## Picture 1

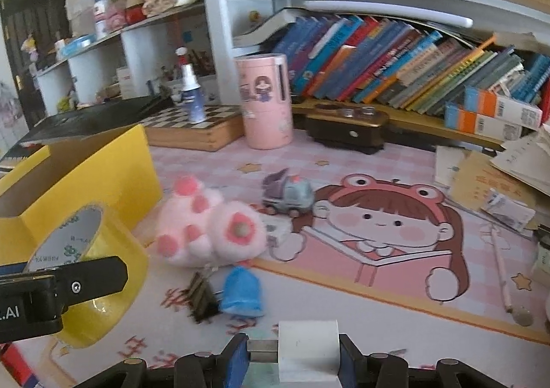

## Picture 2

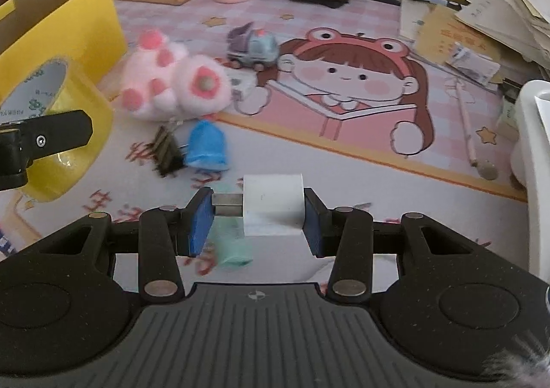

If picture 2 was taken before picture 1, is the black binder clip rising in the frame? no
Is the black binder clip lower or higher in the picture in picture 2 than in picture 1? higher
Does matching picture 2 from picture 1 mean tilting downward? yes
